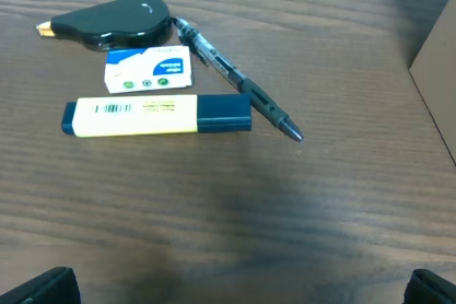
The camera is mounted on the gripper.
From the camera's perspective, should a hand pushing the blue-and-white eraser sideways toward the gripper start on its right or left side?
left
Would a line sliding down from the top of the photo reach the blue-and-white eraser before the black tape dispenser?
no
